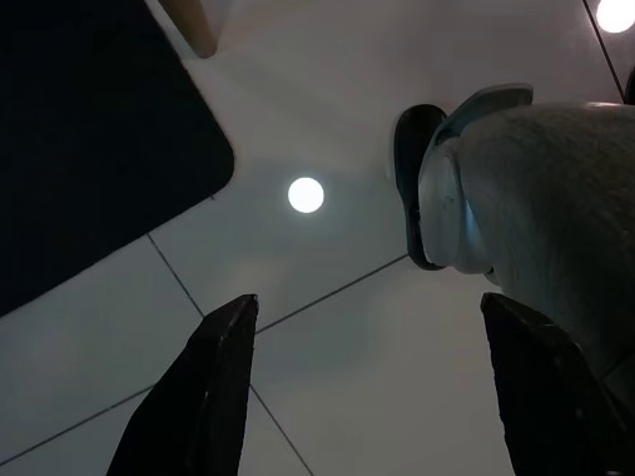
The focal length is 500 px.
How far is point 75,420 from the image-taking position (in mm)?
704

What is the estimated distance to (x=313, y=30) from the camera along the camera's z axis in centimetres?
56.5

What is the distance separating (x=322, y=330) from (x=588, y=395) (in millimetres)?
593

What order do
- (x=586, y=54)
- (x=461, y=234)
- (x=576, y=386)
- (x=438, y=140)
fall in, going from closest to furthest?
(x=576, y=386) → (x=461, y=234) → (x=438, y=140) → (x=586, y=54)

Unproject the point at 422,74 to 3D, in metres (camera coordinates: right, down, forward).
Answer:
(0.121, -0.187, 0.574)

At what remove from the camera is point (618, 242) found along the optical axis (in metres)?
0.109

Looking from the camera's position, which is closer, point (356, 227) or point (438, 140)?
point (438, 140)

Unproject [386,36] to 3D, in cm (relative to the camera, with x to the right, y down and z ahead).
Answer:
(7.8, -22.6, 56.5)

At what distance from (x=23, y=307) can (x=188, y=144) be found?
0.317m

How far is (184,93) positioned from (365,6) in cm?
22.6

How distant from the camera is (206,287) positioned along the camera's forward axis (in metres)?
0.646

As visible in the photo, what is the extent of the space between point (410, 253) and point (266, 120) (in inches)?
9.26

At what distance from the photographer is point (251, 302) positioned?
0.110 m

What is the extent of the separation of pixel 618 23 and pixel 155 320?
661mm

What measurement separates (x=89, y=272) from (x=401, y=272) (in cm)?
39.9

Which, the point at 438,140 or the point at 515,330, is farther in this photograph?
the point at 438,140

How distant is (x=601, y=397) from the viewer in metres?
0.071

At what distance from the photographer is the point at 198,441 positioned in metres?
0.071

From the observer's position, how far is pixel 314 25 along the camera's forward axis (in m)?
0.563

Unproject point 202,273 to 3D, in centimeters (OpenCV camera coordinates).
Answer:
(-14.7, 4.6, 64.2)

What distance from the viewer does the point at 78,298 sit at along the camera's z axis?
656 millimetres

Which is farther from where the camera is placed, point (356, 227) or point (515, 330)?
point (356, 227)

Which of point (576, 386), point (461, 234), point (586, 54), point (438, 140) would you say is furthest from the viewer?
point (586, 54)
